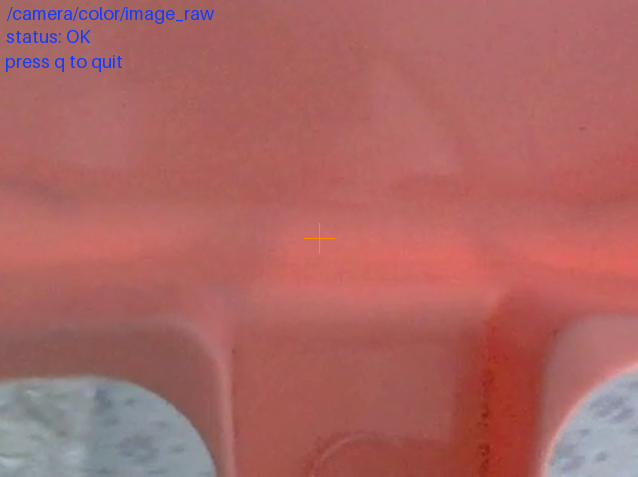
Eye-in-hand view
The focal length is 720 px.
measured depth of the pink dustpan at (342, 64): 9 cm
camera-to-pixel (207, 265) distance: 7 cm
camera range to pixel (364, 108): 9 cm
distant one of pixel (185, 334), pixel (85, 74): Pixel (85, 74)
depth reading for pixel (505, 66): 9 cm
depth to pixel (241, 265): 7 cm
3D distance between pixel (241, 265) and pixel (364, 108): 3 cm
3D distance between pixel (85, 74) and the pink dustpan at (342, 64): 3 cm
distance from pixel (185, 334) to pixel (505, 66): 5 cm
